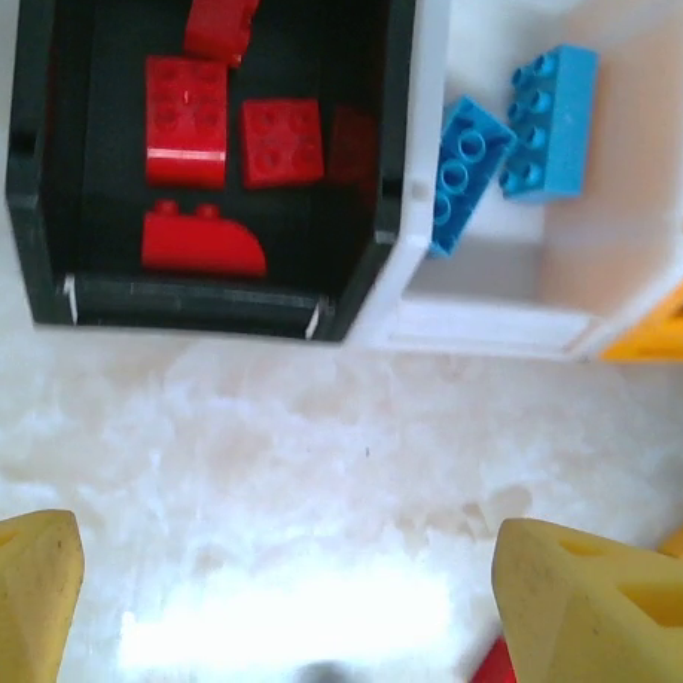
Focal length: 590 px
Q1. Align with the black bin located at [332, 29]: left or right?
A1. Right for the black bin located at [332, 29].

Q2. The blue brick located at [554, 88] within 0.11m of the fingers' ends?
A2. No.

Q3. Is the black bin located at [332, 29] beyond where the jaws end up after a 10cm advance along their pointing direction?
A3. Yes.

